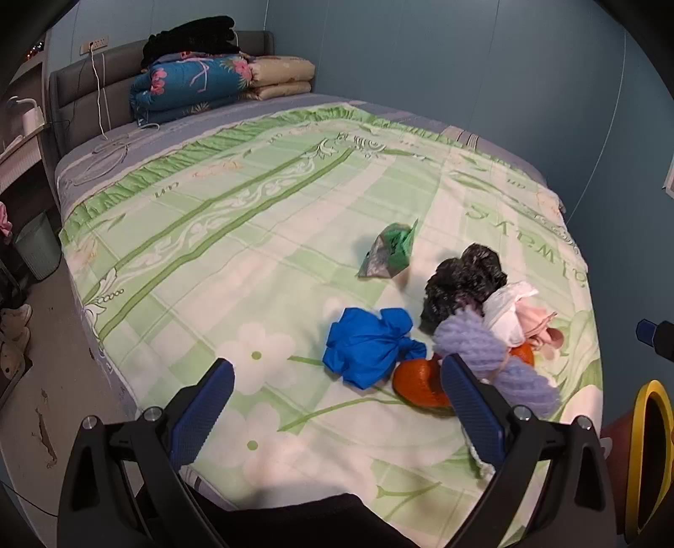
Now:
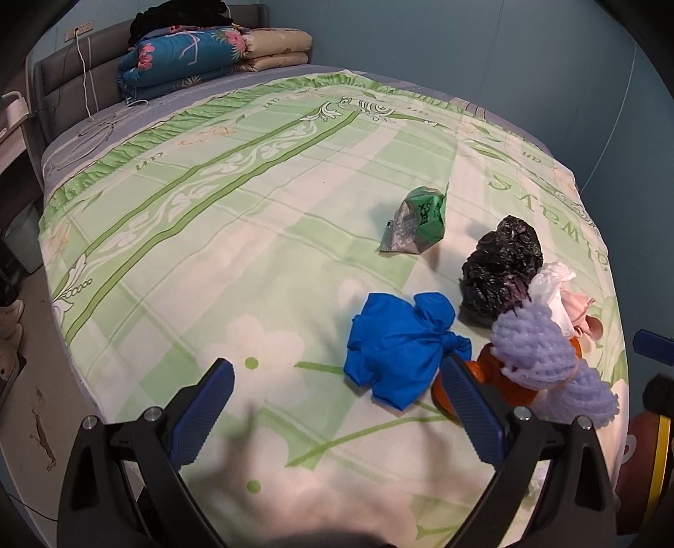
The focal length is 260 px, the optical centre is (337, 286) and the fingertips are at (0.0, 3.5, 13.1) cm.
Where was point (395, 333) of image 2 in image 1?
[359, 334]
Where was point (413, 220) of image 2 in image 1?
[386, 251]
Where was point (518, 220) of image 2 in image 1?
[482, 247]
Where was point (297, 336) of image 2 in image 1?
[290, 338]
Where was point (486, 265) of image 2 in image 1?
[441, 286]
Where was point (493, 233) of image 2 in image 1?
[451, 259]
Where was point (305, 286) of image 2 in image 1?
[298, 302]
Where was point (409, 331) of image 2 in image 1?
[370, 333]
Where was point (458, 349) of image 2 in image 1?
[413, 350]
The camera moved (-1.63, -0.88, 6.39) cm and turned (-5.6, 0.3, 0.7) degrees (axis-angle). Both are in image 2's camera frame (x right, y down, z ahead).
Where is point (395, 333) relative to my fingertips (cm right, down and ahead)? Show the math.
In image 1: (359, 334)
Lens distortion: small
With the camera's turn undone = (359, 334) rotated by (5.6, -0.3, -0.7) degrees = (358, 308)
Shift in x = 358 − 395 = -37 px
Pixels from centre = 358 − 337 = 21 px
Depth = (focal length × move right − pixels from centre × move ahead) / shift = (260 × (-1.63) − 21 × 6.39) / (-37) = (-423.8 − 134.19) / (-37) = -557.99 / (-37) = 15.1 cm
Right of the camera = (x − centre x) × depth / focal length = (395 − 337) × 15.1 / 260 = 3.4 cm
Down from the camera = (y − centre y) × depth / focal length = (333 − 286) × 15.1 / 260 = 2.7 cm
Offset = (right, down, depth) − fingertips = (3.4, 2.7, 15.1) − (0.0, 3.5, 13.1) = (3.4, -0.8, 2.0) cm
Between the fingers? no
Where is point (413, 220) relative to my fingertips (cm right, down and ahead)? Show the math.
In image 1: (386, 251)
Lens distortion: too large to triangulate
Depth by eye ≈ 22.5 cm
Right of the camera ≈ 7.0 cm
Down from the camera ≈ -6.0 cm
Offset = (right, down, depth) − fingertips = (7.0, -6.0, 22.5) − (0.0, 3.5, 13.1) = (7.0, -9.5, 9.4) cm
Between the fingers? no
